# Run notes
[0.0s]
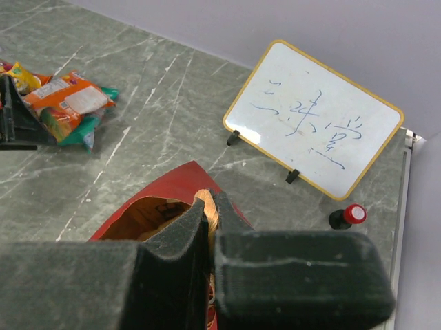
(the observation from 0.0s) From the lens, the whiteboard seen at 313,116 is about 54.1 cm away.
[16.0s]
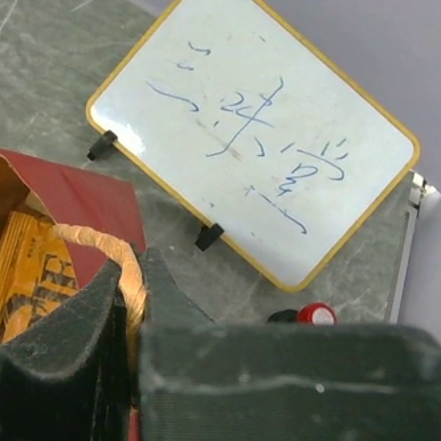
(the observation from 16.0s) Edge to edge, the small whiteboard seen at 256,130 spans 21.0 cm.
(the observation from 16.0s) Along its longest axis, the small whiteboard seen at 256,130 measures 29.8 cm.
